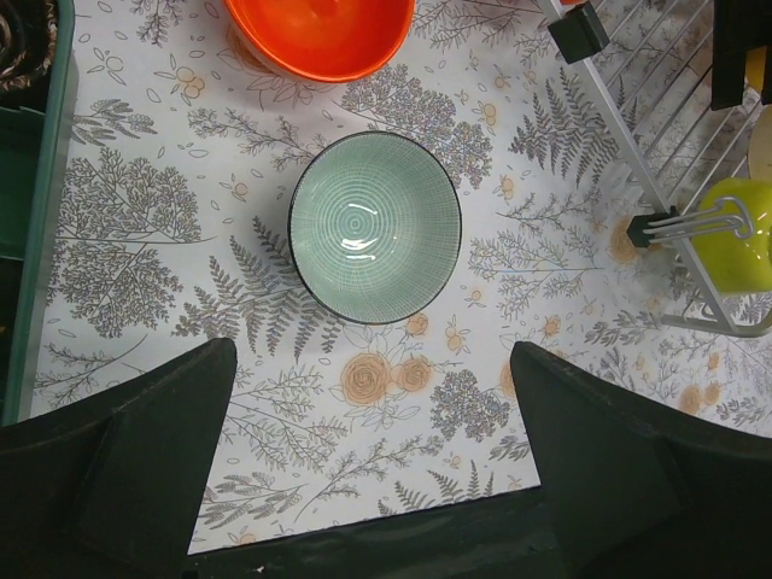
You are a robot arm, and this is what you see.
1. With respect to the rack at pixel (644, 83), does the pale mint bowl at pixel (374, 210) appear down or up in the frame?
Down
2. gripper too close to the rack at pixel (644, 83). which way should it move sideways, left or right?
Left
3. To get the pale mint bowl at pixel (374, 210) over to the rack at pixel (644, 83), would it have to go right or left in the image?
Right
